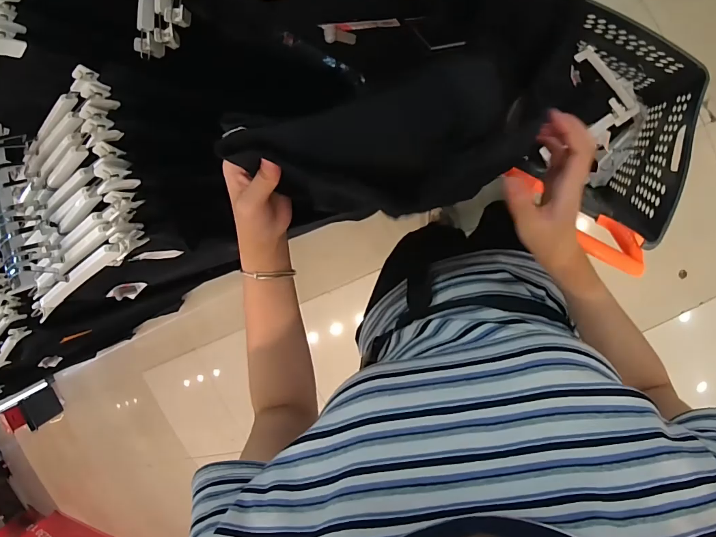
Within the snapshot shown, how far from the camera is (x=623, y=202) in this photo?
0.915 metres

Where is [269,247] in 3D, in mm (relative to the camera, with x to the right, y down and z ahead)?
(-81, -18, 380)

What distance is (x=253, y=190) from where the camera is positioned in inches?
12.78

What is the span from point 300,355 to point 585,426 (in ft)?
1.003

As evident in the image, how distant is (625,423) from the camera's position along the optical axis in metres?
0.199

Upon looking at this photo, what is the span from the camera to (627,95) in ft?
3.079

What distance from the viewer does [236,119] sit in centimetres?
29.3

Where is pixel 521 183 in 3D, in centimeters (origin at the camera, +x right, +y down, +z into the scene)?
(12.5, -6.6, 30.2)

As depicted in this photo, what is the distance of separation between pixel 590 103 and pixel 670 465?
1.106 m

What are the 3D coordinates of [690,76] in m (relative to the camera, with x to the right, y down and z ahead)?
(0.745, -0.439, 0.663)

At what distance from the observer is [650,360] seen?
0.345 metres

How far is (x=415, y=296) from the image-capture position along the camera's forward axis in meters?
0.475

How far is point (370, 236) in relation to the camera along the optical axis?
5.204 ft

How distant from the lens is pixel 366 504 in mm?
208
